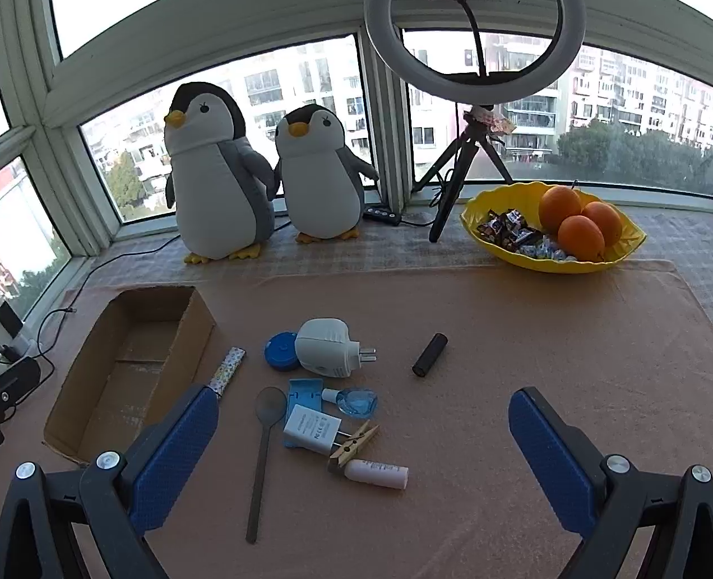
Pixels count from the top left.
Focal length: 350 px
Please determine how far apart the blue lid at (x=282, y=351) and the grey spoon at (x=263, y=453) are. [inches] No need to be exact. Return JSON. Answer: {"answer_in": 5}
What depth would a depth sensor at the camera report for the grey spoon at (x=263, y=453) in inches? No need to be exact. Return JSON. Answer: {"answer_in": 12}
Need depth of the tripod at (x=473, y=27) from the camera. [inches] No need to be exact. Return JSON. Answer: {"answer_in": 12}
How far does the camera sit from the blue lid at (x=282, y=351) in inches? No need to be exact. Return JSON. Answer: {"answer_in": 15}
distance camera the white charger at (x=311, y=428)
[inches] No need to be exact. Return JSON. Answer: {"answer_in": 12}
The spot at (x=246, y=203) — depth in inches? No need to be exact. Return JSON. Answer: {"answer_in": 20}
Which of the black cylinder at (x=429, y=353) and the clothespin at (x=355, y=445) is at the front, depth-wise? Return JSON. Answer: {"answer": "clothespin"}
